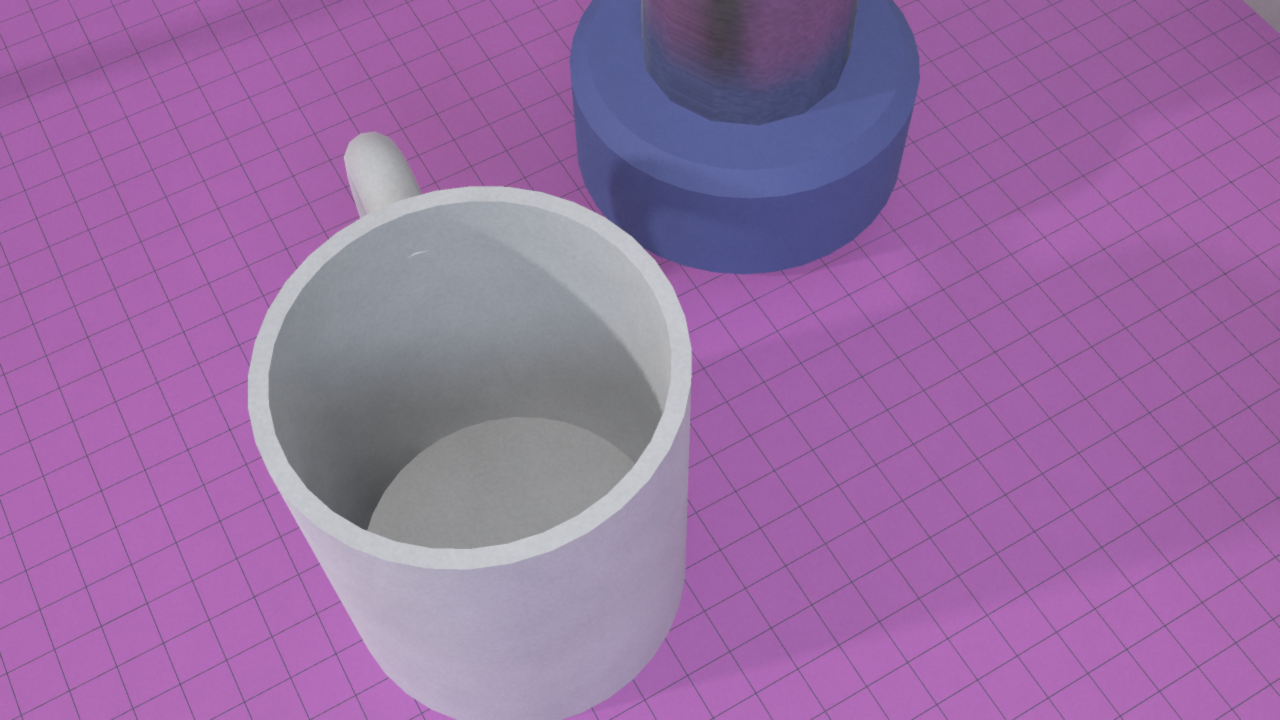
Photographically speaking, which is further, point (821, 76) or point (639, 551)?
point (821, 76)

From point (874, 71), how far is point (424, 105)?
110 mm

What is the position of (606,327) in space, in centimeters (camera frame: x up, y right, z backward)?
(0.6, -0.6, -23.9)

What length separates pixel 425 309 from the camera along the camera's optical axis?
0.792 feet

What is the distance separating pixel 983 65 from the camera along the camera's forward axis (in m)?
0.334

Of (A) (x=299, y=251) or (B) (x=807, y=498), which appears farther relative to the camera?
(A) (x=299, y=251)

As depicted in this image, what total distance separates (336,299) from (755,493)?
0.098m

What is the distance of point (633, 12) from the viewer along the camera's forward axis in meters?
0.297

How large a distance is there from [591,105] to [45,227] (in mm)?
130

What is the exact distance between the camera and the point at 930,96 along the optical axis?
32.9 centimetres

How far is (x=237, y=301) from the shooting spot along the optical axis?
30.2 cm

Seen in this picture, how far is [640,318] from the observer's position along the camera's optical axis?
8.84 inches

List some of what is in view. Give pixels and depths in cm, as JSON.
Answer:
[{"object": "mug", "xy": [483, 437], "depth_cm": 28.0}]

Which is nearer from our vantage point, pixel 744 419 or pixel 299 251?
pixel 744 419

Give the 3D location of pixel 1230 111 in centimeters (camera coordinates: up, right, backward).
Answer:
(5.9, 14.0, -32.5)

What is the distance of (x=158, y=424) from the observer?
287mm

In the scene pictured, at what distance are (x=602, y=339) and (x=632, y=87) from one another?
0.222 feet

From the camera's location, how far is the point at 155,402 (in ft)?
0.951
